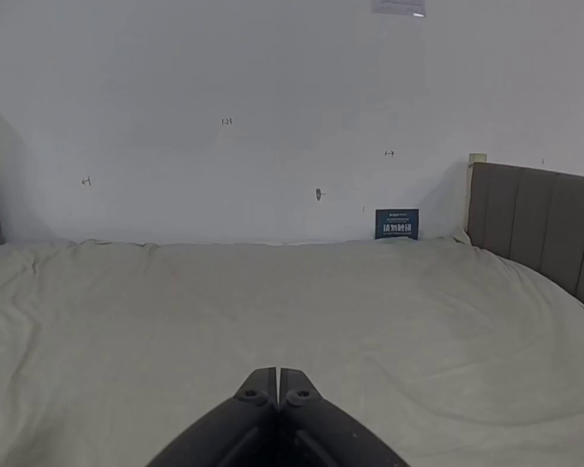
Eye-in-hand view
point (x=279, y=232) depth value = 129.7 centimeters
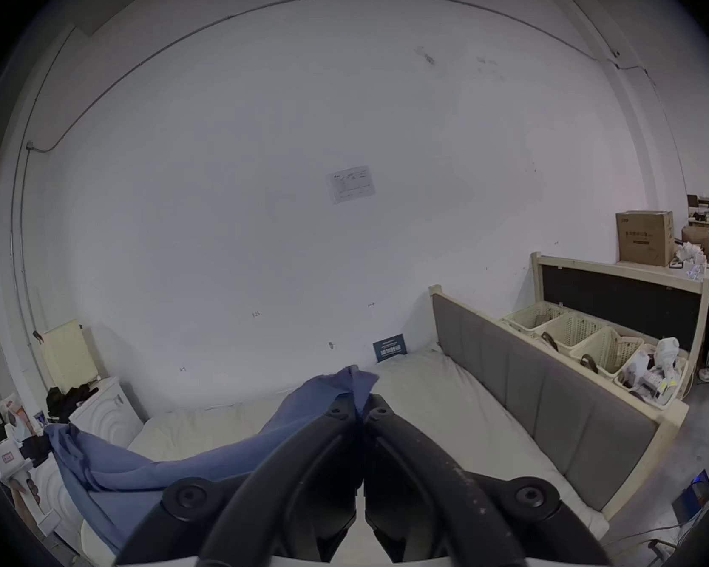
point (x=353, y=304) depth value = 128.1 centimeters
